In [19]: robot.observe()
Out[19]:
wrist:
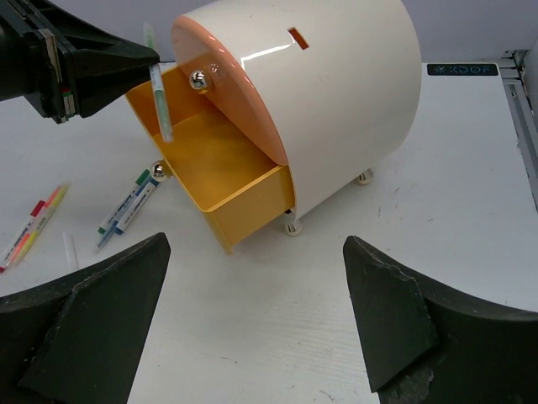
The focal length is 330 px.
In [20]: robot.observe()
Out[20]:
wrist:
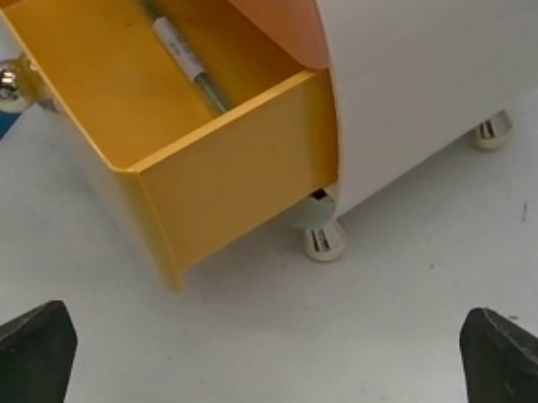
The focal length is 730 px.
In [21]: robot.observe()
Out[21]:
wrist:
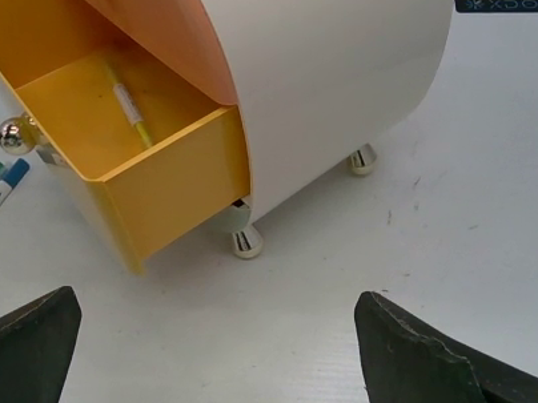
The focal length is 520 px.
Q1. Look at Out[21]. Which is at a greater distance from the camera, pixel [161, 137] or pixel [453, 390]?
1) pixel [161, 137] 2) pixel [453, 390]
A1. 1

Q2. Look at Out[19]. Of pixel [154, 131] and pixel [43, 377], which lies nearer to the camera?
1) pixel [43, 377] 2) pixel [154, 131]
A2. 1

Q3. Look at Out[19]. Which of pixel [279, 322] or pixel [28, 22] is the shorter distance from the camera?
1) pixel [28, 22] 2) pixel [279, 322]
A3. 1

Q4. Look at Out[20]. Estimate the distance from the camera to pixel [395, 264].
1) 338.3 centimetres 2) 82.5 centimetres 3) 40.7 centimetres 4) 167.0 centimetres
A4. 3

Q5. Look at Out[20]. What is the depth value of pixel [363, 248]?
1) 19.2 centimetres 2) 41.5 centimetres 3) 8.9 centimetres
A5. 2

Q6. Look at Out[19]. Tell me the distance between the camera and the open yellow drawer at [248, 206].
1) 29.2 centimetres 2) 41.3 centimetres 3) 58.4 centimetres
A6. 1

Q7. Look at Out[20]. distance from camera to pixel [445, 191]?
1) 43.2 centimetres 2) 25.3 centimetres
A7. 1

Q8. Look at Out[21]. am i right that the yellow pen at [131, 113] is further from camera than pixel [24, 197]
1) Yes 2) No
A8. 2

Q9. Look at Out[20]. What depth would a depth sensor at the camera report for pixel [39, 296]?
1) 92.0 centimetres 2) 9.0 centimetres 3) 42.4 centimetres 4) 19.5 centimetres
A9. 3

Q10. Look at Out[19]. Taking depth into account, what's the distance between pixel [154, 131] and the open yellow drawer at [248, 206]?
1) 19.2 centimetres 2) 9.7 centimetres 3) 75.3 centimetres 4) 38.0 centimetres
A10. 1

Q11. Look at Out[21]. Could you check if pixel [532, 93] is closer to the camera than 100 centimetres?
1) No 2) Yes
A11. 2

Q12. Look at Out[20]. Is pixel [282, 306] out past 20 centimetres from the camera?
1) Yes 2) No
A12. 1

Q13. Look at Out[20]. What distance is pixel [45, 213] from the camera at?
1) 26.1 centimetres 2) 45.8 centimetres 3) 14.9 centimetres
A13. 2

